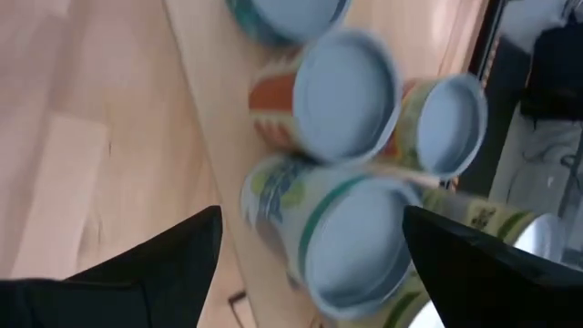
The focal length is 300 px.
Measured across, the can seen at (x=324, y=95) comes to 79 mm.
The can seen at (x=324, y=95) lies at a distance from the grey lid seen at (x=454, y=114) of about 102 mm.
Relative to the camera, the grey lid seen at (x=454, y=114) sits at a depth of 191 mm.
Seen from the camera, the can seen at (x=324, y=95) lies at a depth of 143 mm.
